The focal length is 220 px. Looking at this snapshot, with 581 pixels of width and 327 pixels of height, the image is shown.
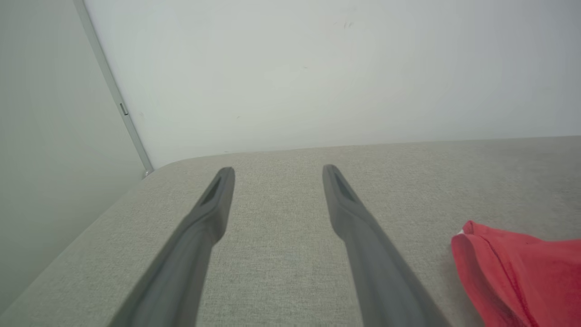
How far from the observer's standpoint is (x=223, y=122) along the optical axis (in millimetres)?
680

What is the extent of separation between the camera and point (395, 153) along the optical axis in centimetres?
43.1

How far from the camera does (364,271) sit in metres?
0.06

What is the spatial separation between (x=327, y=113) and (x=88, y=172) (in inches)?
25.57

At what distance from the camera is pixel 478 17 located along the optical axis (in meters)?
0.50

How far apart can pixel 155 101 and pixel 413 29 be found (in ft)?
2.39

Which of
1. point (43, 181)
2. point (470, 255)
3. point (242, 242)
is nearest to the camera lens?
point (470, 255)

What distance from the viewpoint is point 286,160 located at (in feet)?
1.51

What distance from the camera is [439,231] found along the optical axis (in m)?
0.25

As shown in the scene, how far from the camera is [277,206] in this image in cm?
31.9

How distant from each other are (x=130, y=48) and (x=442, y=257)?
2.645ft

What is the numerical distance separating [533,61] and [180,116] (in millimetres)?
972

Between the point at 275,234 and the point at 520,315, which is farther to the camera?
the point at 275,234

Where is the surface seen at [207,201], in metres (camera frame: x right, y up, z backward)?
(-0.032, -0.018, -0.087)

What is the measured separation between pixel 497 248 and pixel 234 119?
0.63 meters

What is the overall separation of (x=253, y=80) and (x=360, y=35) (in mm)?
296

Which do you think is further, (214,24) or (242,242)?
(214,24)

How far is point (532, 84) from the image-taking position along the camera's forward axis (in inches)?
21.66

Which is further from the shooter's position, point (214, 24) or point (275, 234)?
point (214, 24)

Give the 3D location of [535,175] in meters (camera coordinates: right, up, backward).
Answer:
(0.370, -0.030, -0.316)

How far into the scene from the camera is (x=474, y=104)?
1.934 ft

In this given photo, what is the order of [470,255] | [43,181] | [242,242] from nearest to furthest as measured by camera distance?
[470,255]
[242,242]
[43,181]

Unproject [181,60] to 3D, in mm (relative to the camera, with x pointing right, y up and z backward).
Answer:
(-295, 263, -601)
